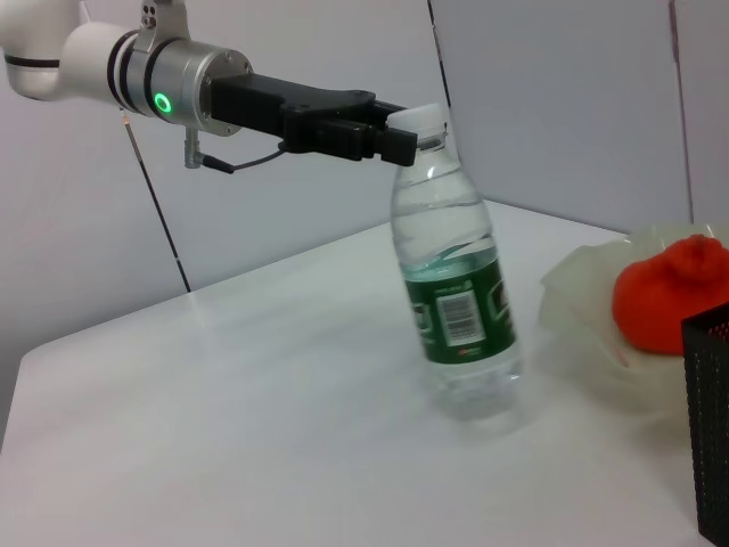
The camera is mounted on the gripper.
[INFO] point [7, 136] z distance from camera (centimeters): 73.2
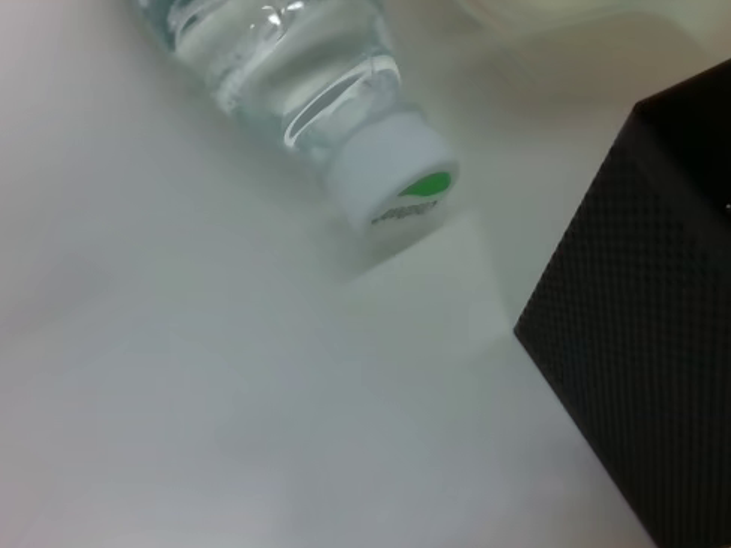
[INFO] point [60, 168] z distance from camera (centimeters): 26.5
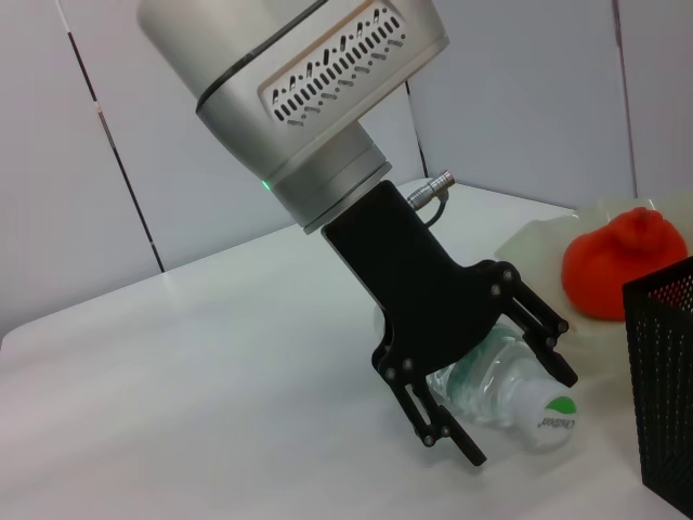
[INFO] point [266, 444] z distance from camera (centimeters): 43.6
